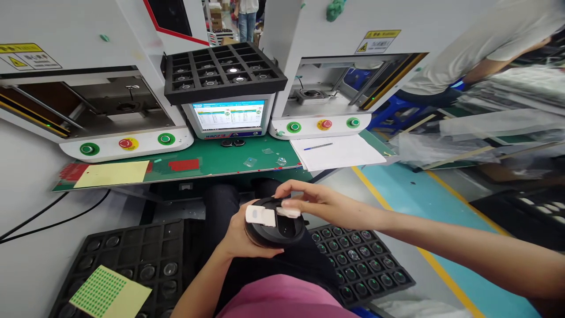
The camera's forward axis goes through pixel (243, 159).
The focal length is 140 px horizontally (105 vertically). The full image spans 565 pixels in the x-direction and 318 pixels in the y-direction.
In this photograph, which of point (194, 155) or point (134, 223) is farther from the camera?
point (134, 223)

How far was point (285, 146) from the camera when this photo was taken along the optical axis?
56.6 cm

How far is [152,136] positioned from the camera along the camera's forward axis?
0.511 m

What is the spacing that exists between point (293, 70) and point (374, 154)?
49.7 centimetres

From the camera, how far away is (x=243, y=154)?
53.2 centimetres

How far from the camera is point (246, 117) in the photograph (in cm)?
48.6

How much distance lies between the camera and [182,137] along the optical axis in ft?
1.705

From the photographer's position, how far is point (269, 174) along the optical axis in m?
0.976

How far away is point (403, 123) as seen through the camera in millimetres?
1438

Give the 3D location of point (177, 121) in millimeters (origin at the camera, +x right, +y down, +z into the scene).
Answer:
(-225, -174, 484)

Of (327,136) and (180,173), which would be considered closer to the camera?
(180,173)

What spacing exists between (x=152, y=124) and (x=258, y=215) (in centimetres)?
57.2

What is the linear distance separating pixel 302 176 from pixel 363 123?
565 millimetres

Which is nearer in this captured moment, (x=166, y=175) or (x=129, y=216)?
(x=166, y=175)

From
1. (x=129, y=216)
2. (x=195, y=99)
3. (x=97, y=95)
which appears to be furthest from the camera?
(x=129, y=216)

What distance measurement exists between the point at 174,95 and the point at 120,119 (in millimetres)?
317

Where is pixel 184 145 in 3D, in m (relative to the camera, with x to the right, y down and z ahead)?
(-0.223, -0.070, 0.532)

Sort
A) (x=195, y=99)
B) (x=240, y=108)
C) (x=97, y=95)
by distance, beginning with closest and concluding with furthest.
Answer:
1. (x=195, y=99)
2. (x=240, y=108)
3. (x=97, y=95)

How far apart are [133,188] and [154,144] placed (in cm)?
37.5

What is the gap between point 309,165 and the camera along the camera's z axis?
1.645ft

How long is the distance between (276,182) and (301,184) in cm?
82.6

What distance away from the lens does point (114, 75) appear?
385mm

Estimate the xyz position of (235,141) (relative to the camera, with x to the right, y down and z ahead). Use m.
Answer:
(-0.030, -0.099, 0.572)
